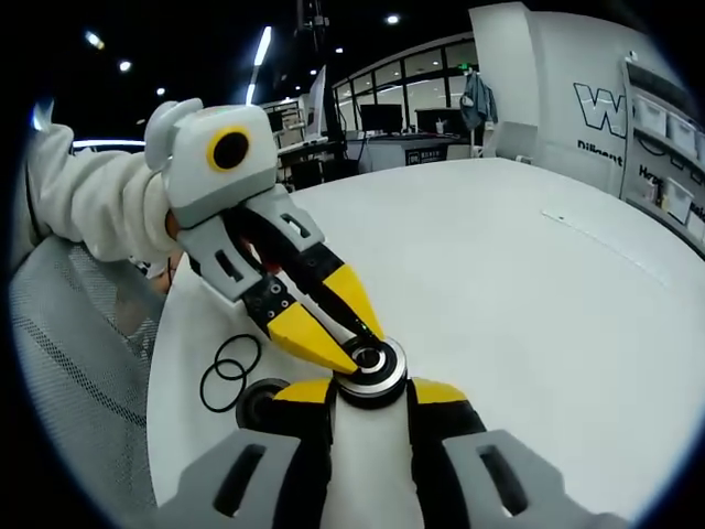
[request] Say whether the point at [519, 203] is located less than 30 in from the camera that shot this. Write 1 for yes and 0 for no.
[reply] 1
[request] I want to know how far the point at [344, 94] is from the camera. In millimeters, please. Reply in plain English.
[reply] The point at [344, 94] has a depth from the camera of 4282 mm.
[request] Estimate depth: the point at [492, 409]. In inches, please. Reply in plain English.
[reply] The camera is separated from the point at [492, 409] by 3.9 in.
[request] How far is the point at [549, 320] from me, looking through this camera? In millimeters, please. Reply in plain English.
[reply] Seen from the camera, the point at [549, 320] lies at a depth of 139 mm.
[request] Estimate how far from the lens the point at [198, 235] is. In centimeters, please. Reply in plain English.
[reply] Seen from the camera, the point at [198, 235] lies at a depth of 10.6 cm.
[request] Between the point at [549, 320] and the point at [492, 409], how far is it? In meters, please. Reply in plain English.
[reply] Going straight from the point at [492, 409] to the point at [549, 320] covers 0.093 m.
